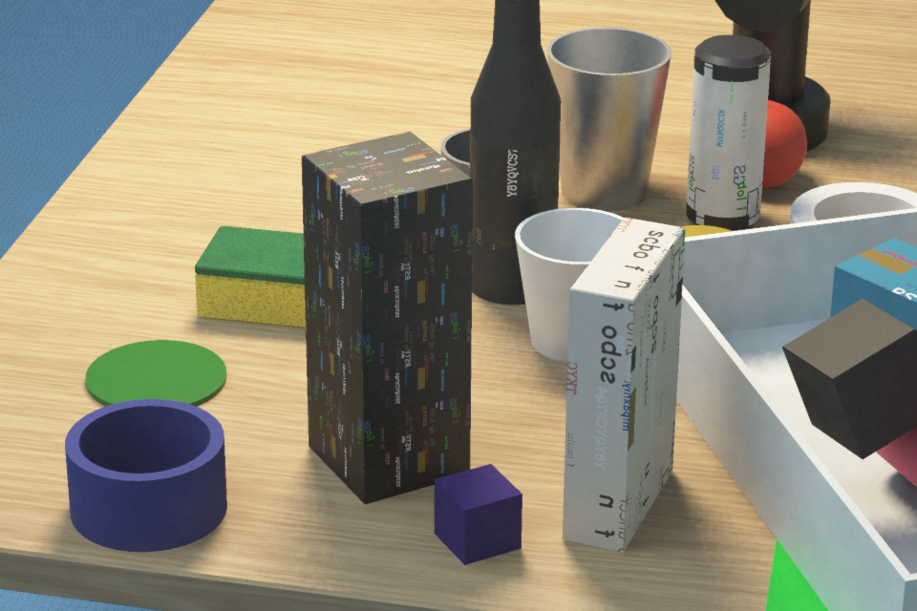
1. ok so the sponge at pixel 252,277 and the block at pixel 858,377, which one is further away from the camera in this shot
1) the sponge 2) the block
1
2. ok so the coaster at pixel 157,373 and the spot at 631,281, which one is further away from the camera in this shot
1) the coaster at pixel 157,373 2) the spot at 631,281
1
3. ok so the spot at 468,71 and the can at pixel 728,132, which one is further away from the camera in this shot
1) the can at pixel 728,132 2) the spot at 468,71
2
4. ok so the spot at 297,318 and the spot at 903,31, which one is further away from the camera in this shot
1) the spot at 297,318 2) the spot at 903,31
2
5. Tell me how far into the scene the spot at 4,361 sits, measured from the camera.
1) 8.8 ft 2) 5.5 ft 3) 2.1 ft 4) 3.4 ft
2
